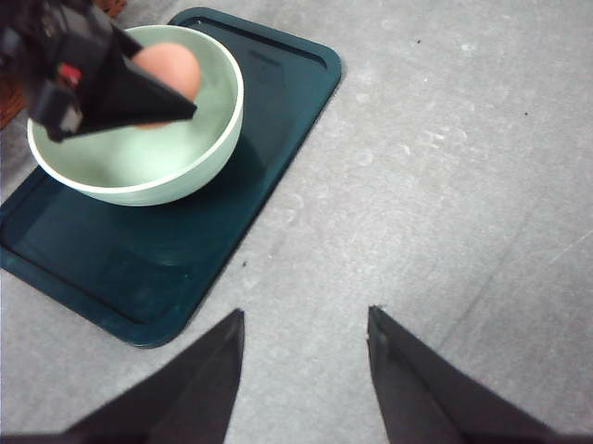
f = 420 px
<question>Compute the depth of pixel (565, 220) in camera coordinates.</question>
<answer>approx. 280 mm</answer>
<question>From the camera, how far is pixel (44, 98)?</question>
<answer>approx. 193 mm</answer>
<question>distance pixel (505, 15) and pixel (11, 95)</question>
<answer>approx. 413 mm</answer>
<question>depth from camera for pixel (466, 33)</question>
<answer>approx. 360 mm</answer>
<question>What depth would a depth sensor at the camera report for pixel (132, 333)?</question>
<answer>approx. 254 mm</answer>
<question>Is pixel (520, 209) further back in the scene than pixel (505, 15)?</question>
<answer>no</answer>
